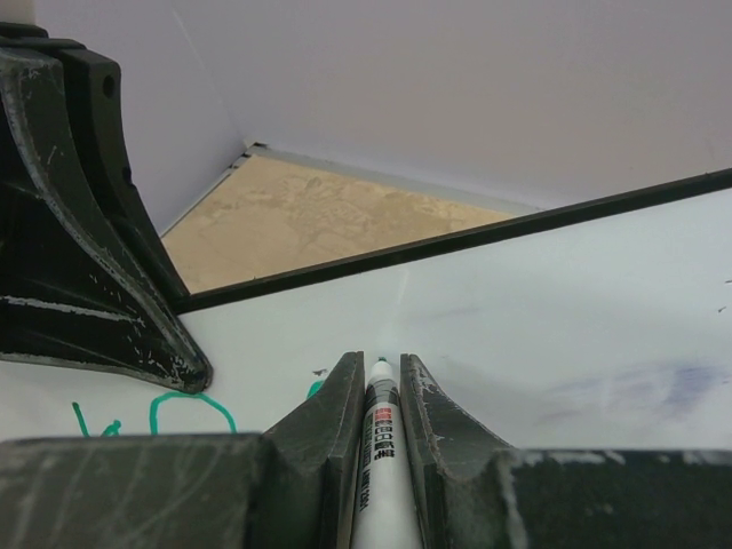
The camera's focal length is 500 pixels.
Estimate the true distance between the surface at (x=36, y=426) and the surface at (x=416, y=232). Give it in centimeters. 43.1
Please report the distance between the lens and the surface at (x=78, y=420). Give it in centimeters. 20.6
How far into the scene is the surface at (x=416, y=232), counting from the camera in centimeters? 57.8
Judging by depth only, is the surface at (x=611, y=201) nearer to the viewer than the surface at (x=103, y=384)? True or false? True.
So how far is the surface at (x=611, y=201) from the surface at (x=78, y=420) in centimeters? 21.9
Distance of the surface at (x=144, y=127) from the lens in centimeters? 71.0
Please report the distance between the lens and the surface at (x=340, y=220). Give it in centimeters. 63.0
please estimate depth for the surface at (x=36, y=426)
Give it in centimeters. 21.1
